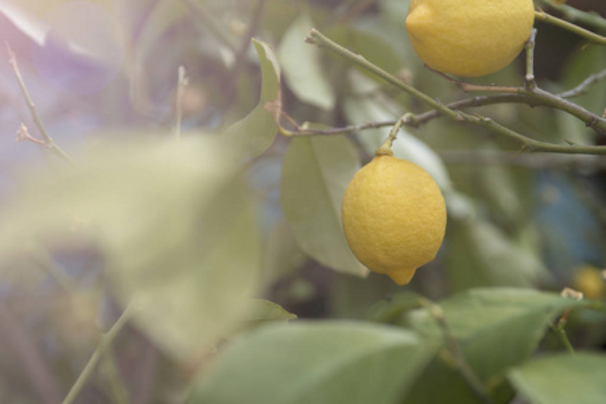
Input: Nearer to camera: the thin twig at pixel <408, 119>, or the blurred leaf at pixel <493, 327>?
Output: the blurred leaf
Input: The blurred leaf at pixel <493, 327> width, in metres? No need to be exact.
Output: 0.05 m
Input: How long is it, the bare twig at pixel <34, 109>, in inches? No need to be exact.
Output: 4 in
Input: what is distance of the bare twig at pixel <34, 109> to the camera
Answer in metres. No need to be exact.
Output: 0.62 m
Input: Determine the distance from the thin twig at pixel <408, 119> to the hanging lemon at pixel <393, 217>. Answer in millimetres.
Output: 92 mm
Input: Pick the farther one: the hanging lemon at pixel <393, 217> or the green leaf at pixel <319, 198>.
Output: the green leaf
